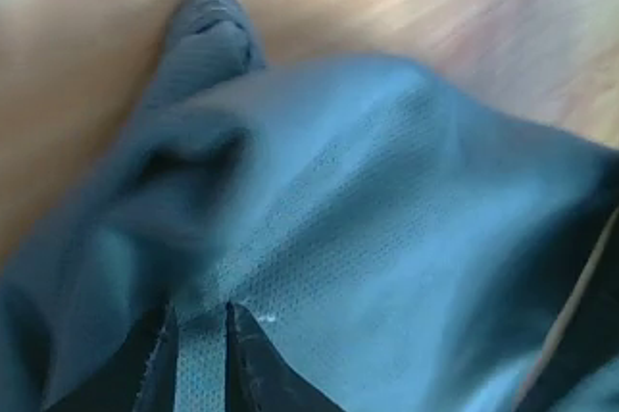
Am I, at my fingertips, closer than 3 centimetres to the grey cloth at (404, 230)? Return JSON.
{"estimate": false}
